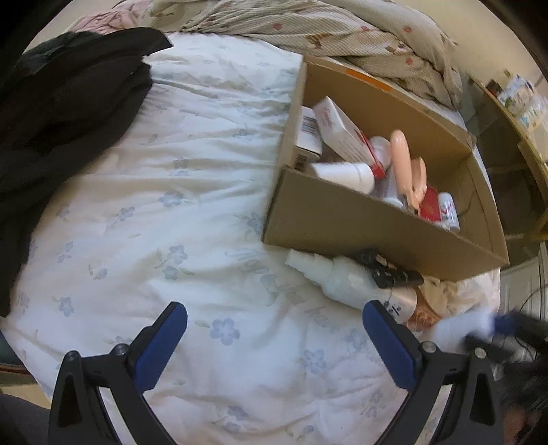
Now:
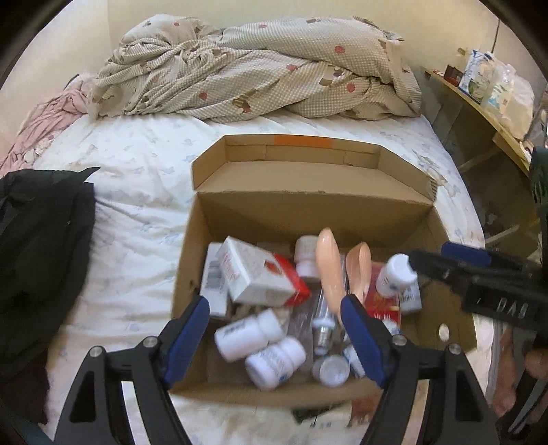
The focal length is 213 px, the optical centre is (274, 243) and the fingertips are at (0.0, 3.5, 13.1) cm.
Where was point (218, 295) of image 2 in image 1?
[314, 138]
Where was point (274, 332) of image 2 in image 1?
[368, 177]
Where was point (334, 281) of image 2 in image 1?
[407, 166]
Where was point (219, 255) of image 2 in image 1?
[315, 110]
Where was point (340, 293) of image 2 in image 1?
[410, 180]
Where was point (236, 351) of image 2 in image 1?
[333, 177]
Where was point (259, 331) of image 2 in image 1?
[356, 170]
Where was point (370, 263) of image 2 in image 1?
[426, 174]
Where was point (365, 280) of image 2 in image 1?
[424, 184]
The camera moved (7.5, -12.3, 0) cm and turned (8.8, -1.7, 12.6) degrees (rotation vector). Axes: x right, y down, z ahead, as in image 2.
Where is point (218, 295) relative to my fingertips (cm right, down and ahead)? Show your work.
Same point in image 1: (314, 138)
Lens distortion: too large to triangulate
Depth by eye ≈ 18.8 cm
Right of the camera ≈ -5.2 cm
Down from the camera ≈ 4.8 cm
Offset = (right, down, depth) - fingertips = (-5.2, 4.8, 18.8) - (0.0, 3.5, 13.1) = (-5.2, 1.3, 5.7) cm
Between the fingers? no
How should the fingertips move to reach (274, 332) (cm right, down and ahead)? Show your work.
Same point in image 1: (368, 177)
Lens distortion: too large to triangulate
Depth by eye ≈ 17.0 cm
Right of the camera ≈ 0.0 cm
Down from the camera ≈ 7.6 cm
Offset = (right, down, depth) - fingertips = (0.0, 7.6, 17.0) - (0.0, 3.5, 13.1) = (0.0, 4.1, 3.9) cm
Between the fingers? no
